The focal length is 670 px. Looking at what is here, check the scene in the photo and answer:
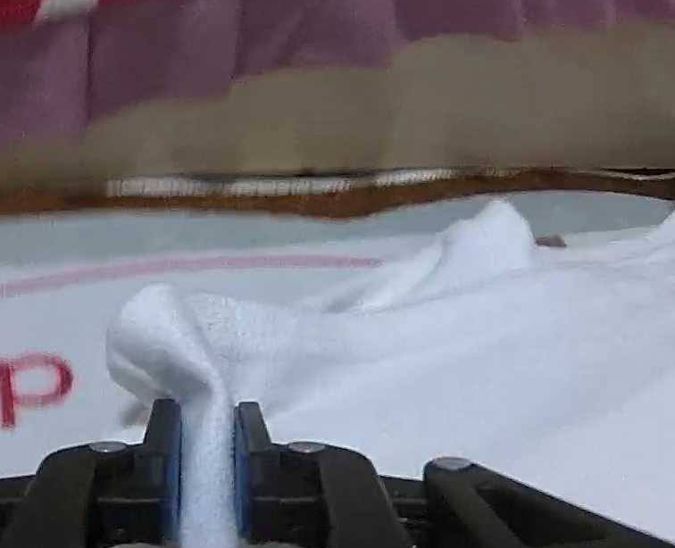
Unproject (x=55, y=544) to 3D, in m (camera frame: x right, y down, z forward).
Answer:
(-0.032, 0.032, 0.068)

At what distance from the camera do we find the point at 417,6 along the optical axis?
0.254m

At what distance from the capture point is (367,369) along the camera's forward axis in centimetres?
19.5

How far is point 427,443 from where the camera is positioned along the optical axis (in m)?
0.183

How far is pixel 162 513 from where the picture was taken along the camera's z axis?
0.308 ft

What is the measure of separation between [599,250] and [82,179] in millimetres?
243

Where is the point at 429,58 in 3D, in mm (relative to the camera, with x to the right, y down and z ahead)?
(42, -93, 280)

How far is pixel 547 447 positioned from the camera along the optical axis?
0.624ft

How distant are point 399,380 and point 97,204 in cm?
13.9

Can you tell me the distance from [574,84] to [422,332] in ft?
0.628

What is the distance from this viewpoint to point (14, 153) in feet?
0.749

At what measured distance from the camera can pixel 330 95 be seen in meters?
0.275

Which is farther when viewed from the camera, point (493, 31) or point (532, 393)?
point (493, 31)

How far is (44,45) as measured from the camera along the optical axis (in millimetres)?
206

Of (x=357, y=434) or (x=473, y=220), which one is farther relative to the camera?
(x=473, y=220)

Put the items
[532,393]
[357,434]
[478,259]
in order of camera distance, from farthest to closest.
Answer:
[478,259] > [532,393] > [357,434]

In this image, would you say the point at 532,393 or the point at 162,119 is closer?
the point at 532,393

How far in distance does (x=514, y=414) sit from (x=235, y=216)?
0.137m

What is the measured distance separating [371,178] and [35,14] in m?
0.171

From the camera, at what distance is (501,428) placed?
0.630 feet

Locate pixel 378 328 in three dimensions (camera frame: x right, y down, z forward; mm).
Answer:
(12, 16, 201)

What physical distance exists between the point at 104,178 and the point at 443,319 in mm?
145

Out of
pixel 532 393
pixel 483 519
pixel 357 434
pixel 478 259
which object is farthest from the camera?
pixel 478 259
